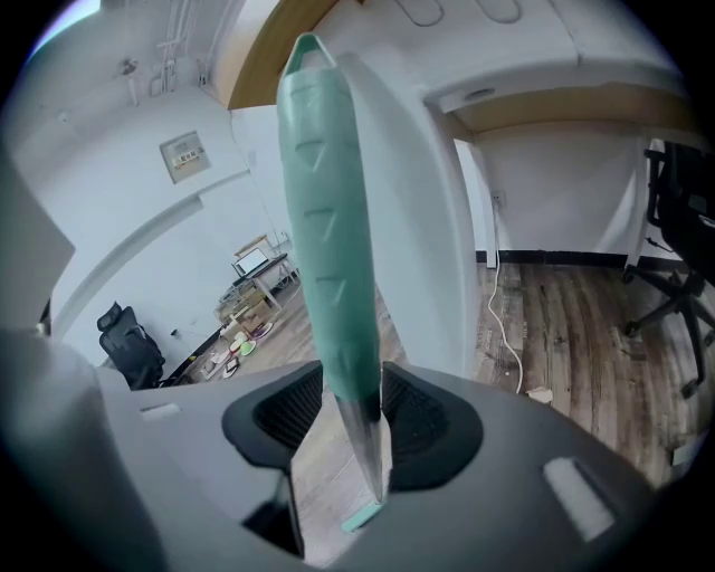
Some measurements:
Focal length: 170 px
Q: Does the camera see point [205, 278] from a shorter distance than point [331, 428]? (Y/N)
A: N.
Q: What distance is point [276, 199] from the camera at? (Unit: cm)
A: Estimated at 169 cm.
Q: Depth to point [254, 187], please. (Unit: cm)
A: Maybe 167 cm.
